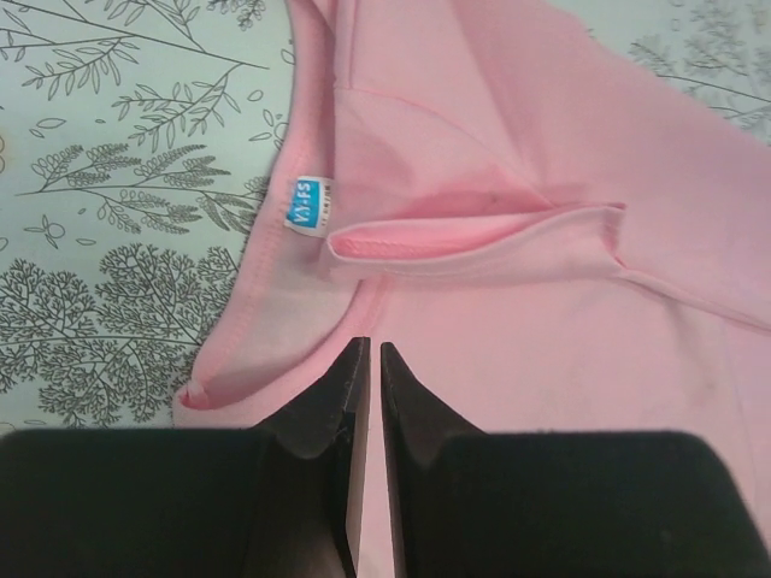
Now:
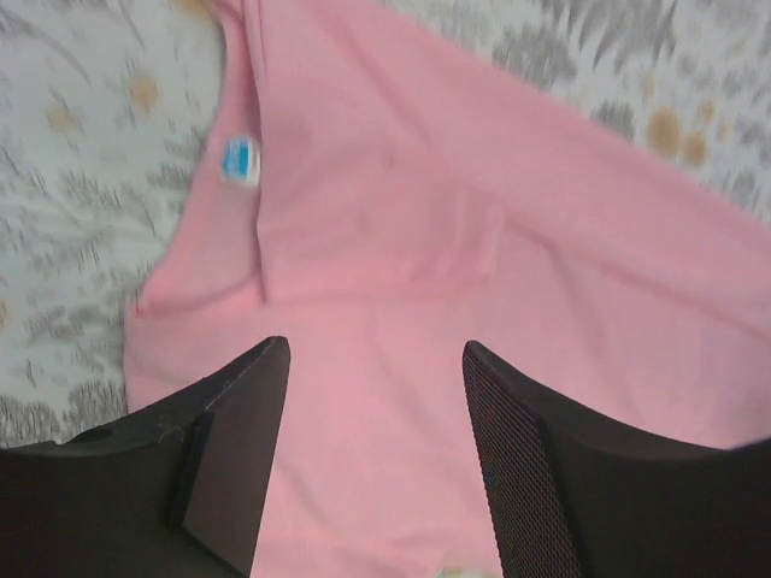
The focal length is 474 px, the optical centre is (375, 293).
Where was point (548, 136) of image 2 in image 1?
out of view
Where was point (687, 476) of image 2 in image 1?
on the gripper
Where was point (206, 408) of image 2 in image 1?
on the gripper
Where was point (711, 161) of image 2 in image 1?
out of view
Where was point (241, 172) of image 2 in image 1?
moved
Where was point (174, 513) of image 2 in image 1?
on the gripper
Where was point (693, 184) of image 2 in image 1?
out of view
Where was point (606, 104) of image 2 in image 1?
out of view
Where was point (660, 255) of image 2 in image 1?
out of view
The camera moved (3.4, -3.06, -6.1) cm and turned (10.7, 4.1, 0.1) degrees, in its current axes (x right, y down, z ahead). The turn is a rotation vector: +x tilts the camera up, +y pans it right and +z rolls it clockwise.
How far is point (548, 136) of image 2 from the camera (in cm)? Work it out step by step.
In image 1: out of view, so can't triangulate
Depth ≈ 34.2 cm
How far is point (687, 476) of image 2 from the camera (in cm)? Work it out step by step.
In image 1: it moves with the camera, so can't triangulate
Depth ≈ 4.2 cm
